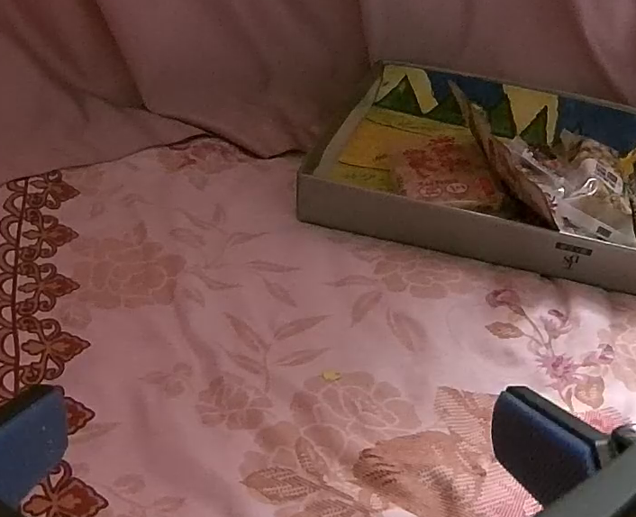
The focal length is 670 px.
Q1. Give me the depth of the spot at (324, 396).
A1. ~317 mm

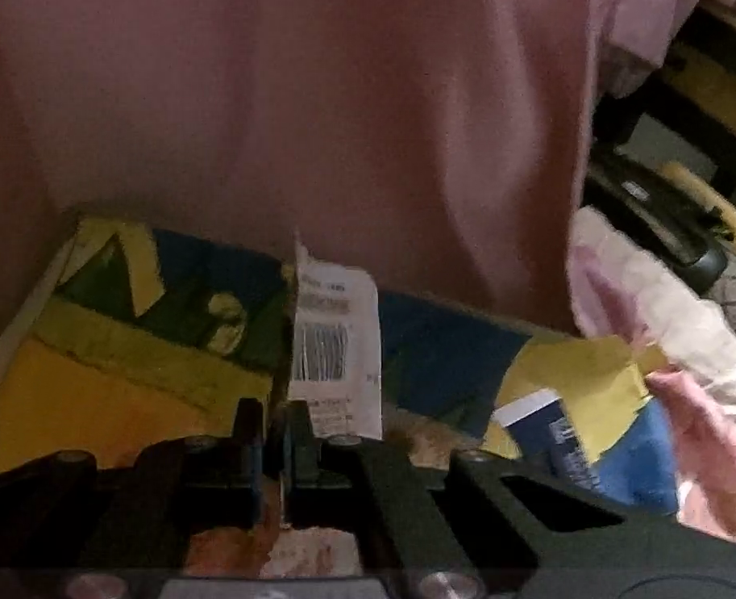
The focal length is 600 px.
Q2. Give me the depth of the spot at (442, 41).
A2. ~265 mm

